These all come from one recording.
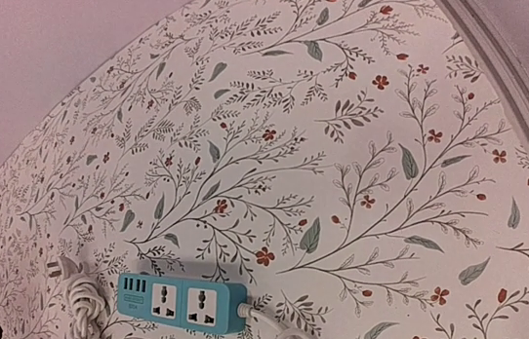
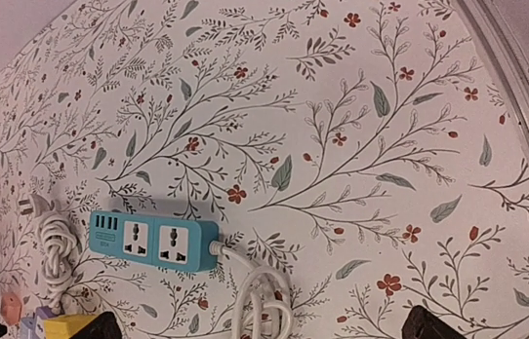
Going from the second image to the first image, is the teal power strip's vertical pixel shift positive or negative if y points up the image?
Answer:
negative
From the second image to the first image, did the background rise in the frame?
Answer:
no
